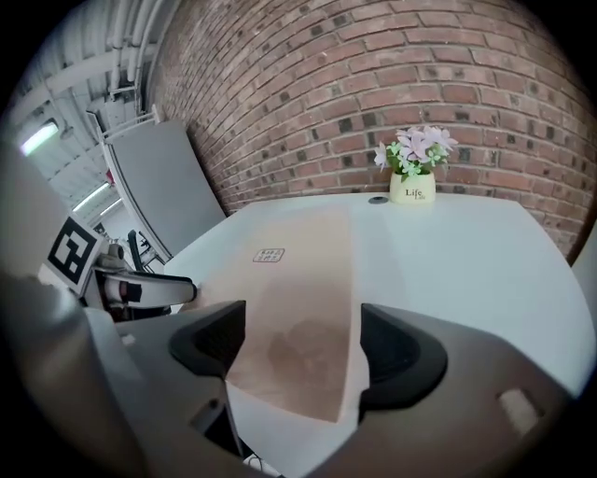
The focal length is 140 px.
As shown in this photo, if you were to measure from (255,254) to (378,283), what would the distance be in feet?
0.628

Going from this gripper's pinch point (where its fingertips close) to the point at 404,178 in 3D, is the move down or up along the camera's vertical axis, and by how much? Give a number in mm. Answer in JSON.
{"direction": "up", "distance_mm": 171}

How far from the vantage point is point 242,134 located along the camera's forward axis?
1.867ft

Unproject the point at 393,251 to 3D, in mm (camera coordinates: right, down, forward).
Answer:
(155, 28, 212)

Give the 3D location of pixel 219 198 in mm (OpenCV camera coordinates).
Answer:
(-671, -303, 1049)

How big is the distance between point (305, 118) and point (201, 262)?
59.3cm

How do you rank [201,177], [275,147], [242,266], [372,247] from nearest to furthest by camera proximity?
[242,266] < [372,247] < [275,147] < [201,177]

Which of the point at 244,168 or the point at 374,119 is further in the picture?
the point at 244,168

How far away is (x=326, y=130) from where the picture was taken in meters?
0.402

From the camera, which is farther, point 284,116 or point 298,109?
point 284,116

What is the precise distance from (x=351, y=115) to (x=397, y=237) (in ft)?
1.249

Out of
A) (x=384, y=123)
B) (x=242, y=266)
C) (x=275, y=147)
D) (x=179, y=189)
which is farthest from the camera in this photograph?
(x=179, y=189)

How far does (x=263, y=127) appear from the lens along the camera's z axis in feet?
1.634

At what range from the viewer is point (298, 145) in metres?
0.483

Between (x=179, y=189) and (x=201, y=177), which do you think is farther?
(x=201, y=177)

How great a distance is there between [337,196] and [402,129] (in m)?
0.299

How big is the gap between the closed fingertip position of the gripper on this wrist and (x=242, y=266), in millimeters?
130

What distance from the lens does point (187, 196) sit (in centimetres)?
76.5

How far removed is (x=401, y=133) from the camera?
22.7 cm

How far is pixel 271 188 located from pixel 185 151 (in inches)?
27.51

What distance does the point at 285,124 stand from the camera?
45.0cm

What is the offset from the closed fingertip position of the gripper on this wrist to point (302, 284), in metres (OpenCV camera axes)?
(0.009, -0.001, 0.037)

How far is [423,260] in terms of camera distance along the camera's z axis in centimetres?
17.4

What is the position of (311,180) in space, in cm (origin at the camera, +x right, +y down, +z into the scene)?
(4.1, -22.2, 55.2)

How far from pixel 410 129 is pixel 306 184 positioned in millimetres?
417

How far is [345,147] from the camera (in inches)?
16.00

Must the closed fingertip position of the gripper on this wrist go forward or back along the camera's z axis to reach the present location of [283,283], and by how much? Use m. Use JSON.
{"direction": "forward", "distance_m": 0.048}
